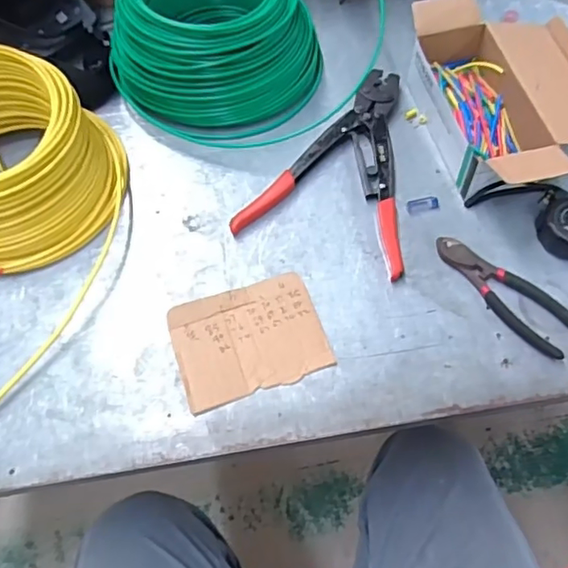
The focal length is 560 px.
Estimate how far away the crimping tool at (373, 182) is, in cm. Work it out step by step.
Edge pixels: (393, 73), (393, 282)
Real size across the view ≈ 22.9 cm
Size in the image = 282 − 73 = 209 px
Distance = focal length × real size ÷ size in the image = 560 × 22.9 ÷ 209 = 61.4 cm
